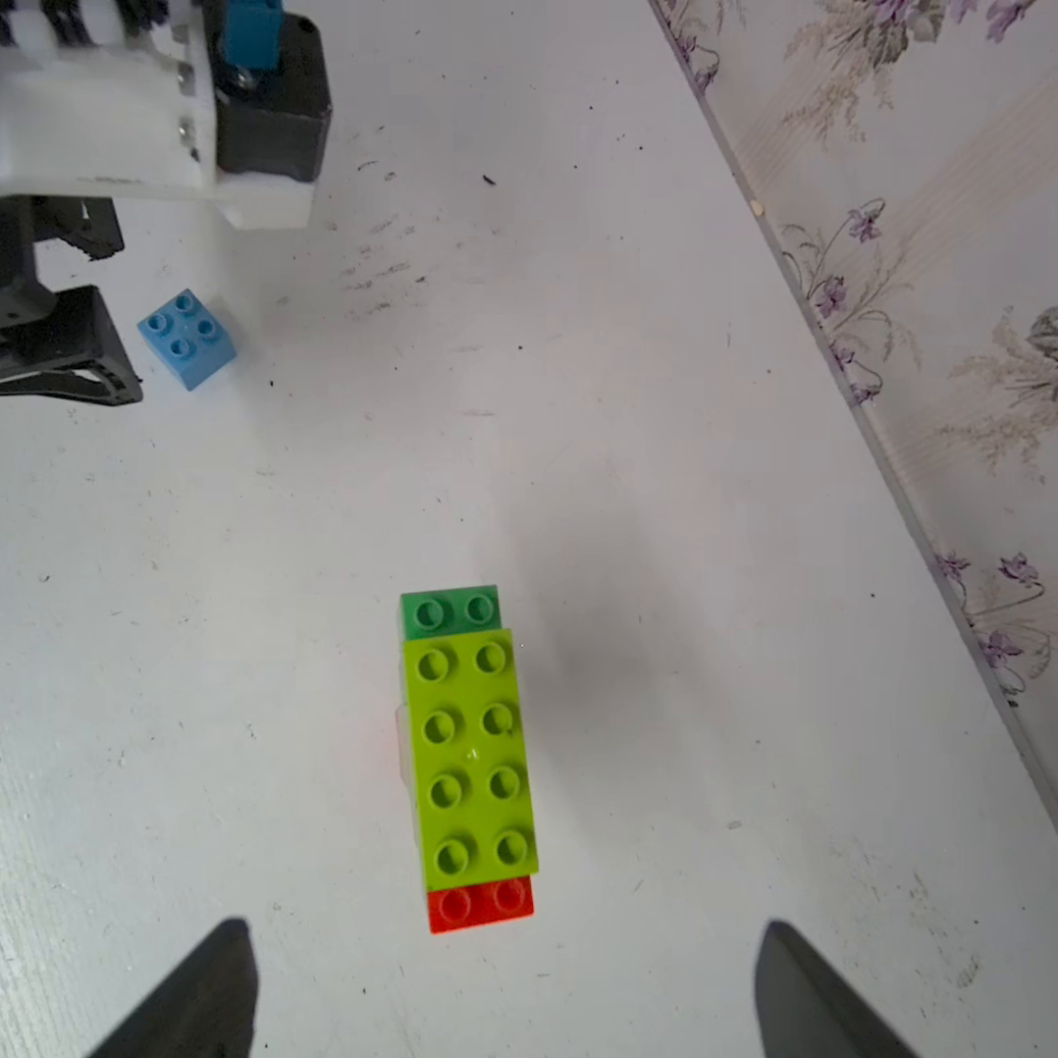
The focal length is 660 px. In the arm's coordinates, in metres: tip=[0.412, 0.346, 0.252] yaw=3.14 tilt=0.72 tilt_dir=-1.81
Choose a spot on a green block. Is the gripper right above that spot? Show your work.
Green block: pixel (474, 807)
Spot straight below the gripper: (429, 865)
Offset right in the picture ≈ 0.012 m
Offset up in the picture ≈ 0.014 m
Picture right, in the arm's axes = (cos(yaw), sin(yaw)) = (cos(3.14), sin(3.14)) = (-1.000, 0.002)
Picture up, in the arm's axes = (-sin(yaw), cos(yaw)) = (-0.002, -1.000)
Move = offset right × picture right + offset up × picture up = 0.012 × (-1.000, 0.002) + 0.014 × (-0.002, -1.000) = (-0.012, -0.014) m
New position = tip + move = (0.412, 0.346) + (-0.012, -0.014) = (0.400, 0.332) m
Distance to move = √((-0.012)² + (-0.014)²) = 0.018 m
Lined up (within 0.02 m)? 0.018 < 0.02, so yes
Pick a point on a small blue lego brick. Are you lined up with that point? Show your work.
Small blue lego brick: pixel (185, 337)
Spot straight below the gripper: (429, 865)
Offset right in the picture ≈ -0.113 m
Offset up in the picture ≈ 0.216 m
Picture right, in the arm's axes = (cos(yaw), sin(yaw)) = (cos(3.14), sin(3.14)) = (-1.000, 0.002)
Picture up, in the arm's axes = (-sin(yaw), cos(yaw)) = (-0.002, -1.000)
Move = offset right × picture right + offset up × picture up = -0.113 × (-1.000, 0.002) + 0.216 × (-0.002, -1.000) = (0.113, -0.216) m
New position = tip + move = (0.412, 0.346) + (0.113, -0.216) = (0.525, 0.130) m
Distance to move = √(0.113² + (-0.216)²) = 0.244 m
Lined up (within 0.02 m)? 0.244 ≥ 0.02, so no
